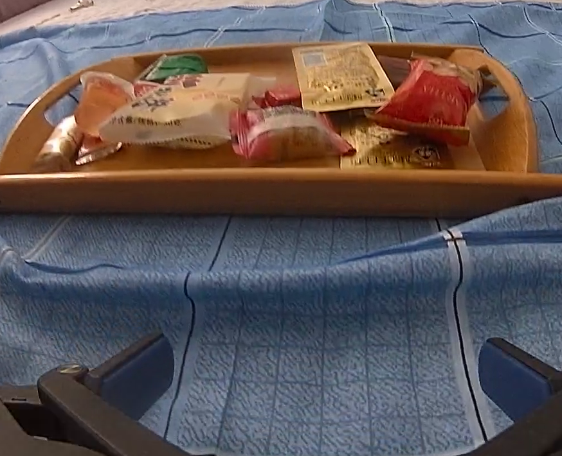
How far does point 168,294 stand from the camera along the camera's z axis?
0.191m

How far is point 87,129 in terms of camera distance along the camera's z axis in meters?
0.313

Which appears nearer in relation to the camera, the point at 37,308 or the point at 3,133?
the point at 37,308

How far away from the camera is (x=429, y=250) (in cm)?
18.4

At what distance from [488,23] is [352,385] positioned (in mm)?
521

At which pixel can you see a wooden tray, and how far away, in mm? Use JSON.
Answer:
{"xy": [267, 198], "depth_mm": 243}

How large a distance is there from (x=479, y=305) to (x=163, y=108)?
221mm

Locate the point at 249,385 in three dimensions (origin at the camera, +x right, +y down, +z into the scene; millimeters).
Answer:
(-12, 57, 167)

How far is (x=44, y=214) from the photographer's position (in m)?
0.274

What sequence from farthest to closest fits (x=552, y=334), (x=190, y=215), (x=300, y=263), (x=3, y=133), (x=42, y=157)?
(x=3, y=133), (x=42, y=157), (x=190, y=215), (x=300, y=263), (x=552, y=334)

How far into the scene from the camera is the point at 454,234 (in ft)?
0.621

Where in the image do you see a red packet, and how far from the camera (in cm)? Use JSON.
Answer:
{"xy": [431, 96], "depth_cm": 26.0}

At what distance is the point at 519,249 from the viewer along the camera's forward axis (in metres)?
0.185

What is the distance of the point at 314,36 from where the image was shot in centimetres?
49.0

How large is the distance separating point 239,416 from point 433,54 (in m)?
0.372

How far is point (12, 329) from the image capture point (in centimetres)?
19.3

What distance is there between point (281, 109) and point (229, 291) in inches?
5.37

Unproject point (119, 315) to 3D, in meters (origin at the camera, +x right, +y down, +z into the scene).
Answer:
(-0.070, 0.037, 0.197)

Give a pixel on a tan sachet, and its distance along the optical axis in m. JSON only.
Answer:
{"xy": [341, 77], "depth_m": 0.330}

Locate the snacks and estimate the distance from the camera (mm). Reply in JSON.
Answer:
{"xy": [267, 115], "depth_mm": 276}

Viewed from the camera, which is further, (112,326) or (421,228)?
(421,228)
